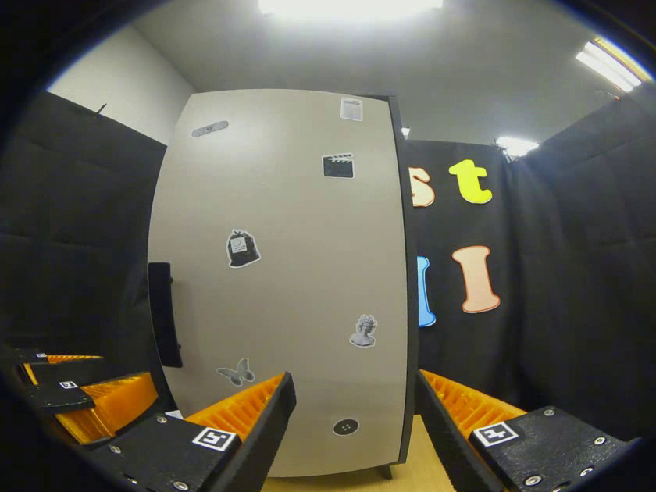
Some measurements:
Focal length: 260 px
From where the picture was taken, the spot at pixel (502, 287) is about 838 millimeters away.
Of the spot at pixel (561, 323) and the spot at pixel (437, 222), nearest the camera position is the spot at pixel (561, 323).
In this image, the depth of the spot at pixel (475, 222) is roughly 975 millimeters.
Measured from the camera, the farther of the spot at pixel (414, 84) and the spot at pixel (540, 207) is the spot at pixel (414, 84).
